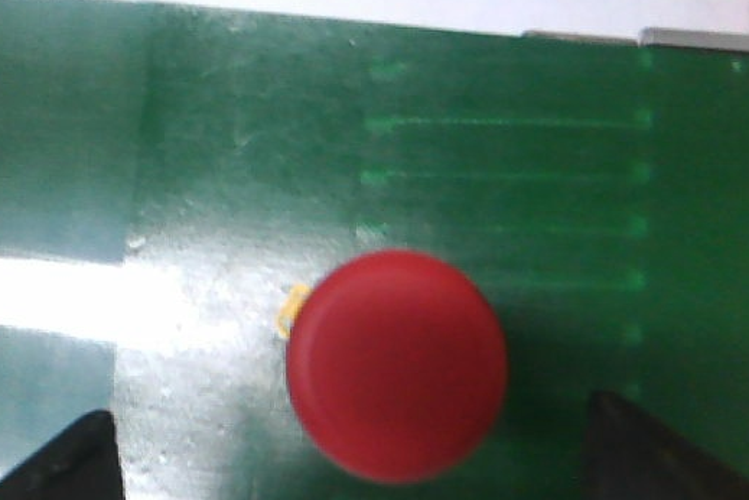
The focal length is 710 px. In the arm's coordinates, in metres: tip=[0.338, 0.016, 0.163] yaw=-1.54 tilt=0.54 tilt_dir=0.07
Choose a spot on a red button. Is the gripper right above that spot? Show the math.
Red button: pixel (396, 364)
Where the gripper would land: (364, 450)
Offset right in the picture ≈ 0.006 m
Offset up in the picture ≈ 0.015 m
Picture right, in the arm's axes = (cos(yaw), sin(yaw)) = (cos(-1.54), sin(-1.54)) = (0.031, -1.000)
Picture up, in the arm's axes = (-sin(yaw), cos(yaw)) = (1.000, 0.031)
Move = offset right · picture right + offset up · picture up = 0.006 · (0.031, -1.000) + 0.015 · (1.000, 0.031) = (0.015, -0.006) m
Goal = tip + move = (0.338, 0.016) + (0.015, -0.006) = (0.353, 0.010) m
Length of the move = √(0.015² + (-0.006)²) = 0.016 m
Lined up (within 0.02 m)? 0.016 < 0.02, so yes
